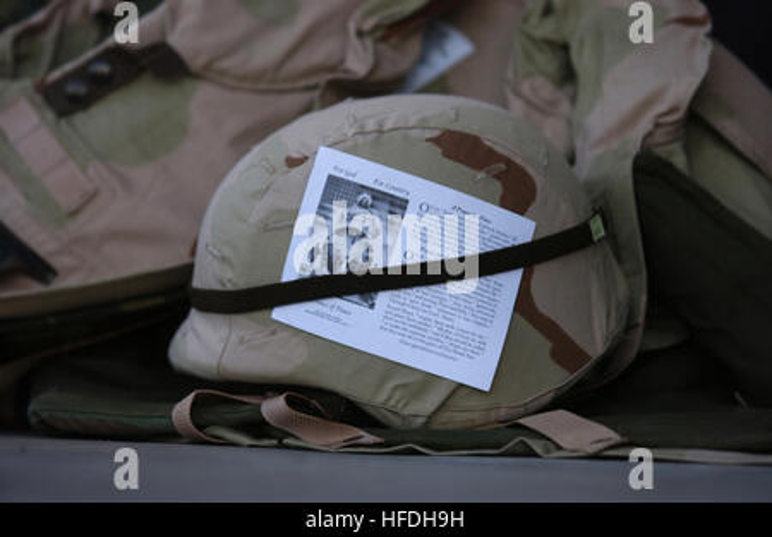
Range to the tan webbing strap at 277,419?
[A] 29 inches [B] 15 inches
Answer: A
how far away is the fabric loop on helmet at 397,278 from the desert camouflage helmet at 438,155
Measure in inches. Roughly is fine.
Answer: 3 inches
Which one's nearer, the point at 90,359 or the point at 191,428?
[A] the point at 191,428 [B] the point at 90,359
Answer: A
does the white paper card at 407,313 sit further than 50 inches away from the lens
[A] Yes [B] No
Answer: B
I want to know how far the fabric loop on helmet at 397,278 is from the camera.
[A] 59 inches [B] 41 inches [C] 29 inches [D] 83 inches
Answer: C
